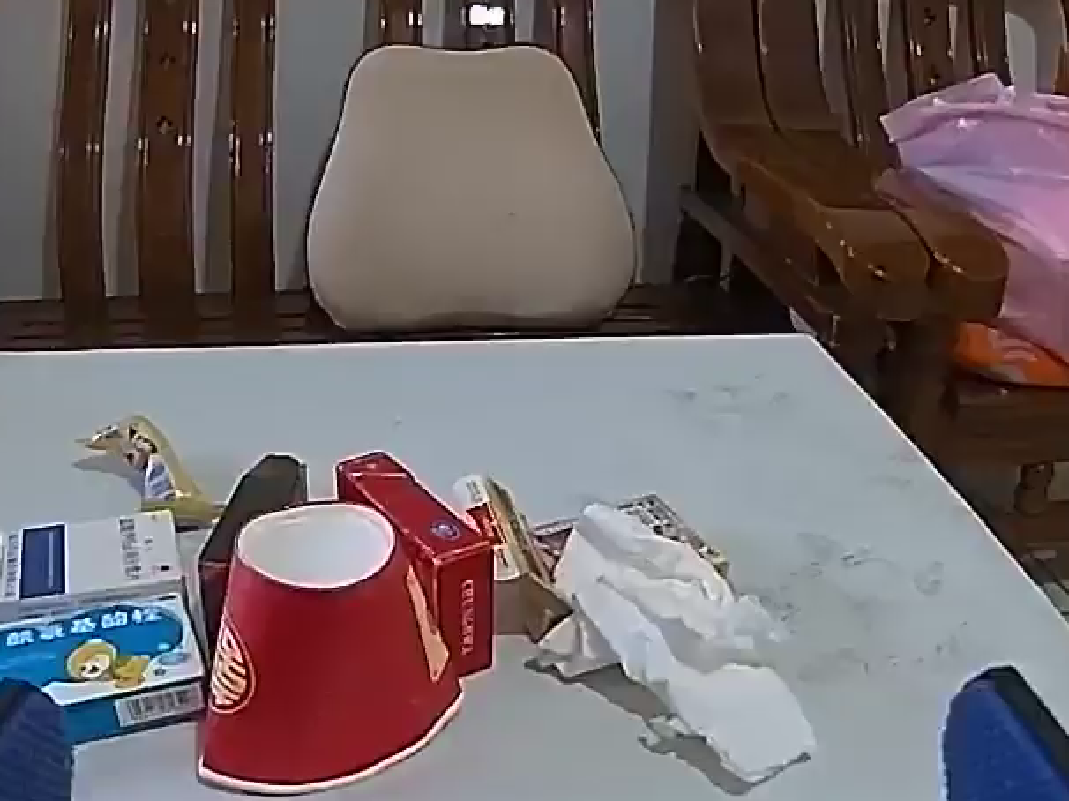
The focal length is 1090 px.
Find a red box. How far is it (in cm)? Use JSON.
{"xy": [450, 554], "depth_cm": 38.3}
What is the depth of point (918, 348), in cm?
109.7
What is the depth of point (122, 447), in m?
0.527
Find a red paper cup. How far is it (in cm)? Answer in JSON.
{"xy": [334, 673], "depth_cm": 32.3}
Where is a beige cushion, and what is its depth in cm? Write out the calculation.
Location: (471, 203)
Endpoints: (318, 187), (618, 187)
Span in the image = 618 − 318 = 300 px
Real span ≈ 38.9 cm
Distance from the camera = focal length × real span / span in the image = 1090 × 38.9 / 300 = 141.3 cm
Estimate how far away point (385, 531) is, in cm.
33.6
